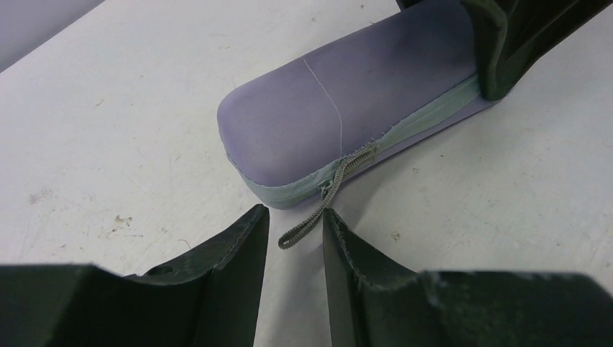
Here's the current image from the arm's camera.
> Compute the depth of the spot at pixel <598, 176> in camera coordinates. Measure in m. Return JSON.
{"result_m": 0.159}
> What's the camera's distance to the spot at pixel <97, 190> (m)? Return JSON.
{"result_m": 0.242}
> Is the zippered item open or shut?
It looks zipped shut.
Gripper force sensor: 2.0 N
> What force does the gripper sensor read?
2.0 N
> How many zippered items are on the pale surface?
There is one.
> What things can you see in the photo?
A purple zippered case with a cord pull, black gripper fingers and a pale surface are in view.
